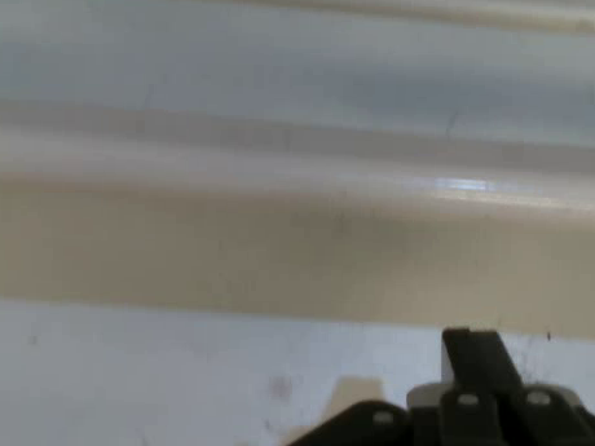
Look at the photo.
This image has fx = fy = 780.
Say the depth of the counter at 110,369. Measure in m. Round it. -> 0.28
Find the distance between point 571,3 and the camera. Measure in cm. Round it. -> 33
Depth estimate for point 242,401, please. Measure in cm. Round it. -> 28
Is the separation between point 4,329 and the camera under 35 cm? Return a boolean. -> True
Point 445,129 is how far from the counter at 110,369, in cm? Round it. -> 16
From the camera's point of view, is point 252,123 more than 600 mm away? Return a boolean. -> False
